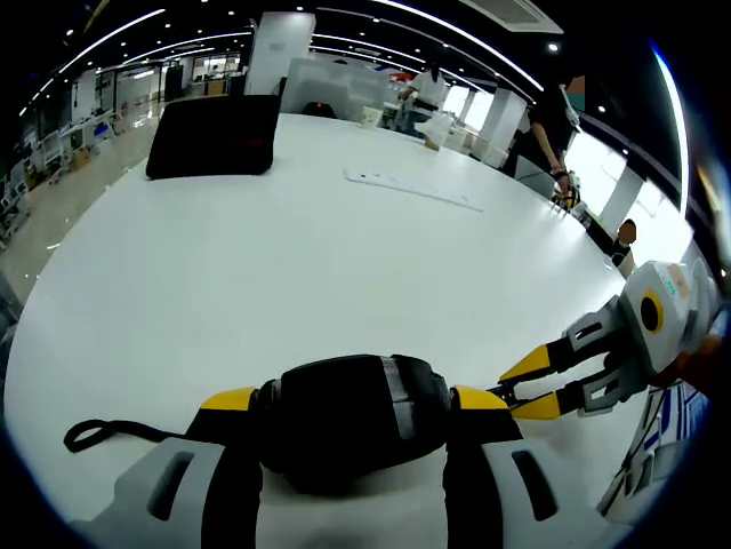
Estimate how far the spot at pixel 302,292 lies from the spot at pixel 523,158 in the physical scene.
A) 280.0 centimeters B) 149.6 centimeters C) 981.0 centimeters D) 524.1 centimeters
B
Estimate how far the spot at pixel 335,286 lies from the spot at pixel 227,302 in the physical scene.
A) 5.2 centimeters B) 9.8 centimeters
B
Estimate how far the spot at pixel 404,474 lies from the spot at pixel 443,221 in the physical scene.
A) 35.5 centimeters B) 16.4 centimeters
A
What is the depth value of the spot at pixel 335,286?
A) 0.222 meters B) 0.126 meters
A
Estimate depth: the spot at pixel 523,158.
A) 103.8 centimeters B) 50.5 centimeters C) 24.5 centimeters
A
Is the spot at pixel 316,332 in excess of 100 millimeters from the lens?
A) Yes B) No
A
